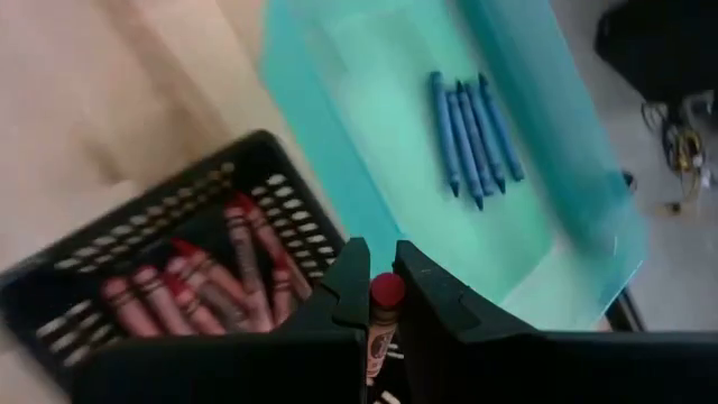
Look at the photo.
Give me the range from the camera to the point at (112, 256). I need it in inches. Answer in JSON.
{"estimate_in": 6.1}
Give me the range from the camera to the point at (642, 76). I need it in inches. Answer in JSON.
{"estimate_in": 76.4}
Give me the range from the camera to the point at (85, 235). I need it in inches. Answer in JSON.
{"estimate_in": 5.0}
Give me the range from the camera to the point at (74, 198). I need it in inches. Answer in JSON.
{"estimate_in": 6.7}
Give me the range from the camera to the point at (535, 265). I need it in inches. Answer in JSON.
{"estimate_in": 11.7}
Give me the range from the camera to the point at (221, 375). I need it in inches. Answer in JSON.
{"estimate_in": 1.3}
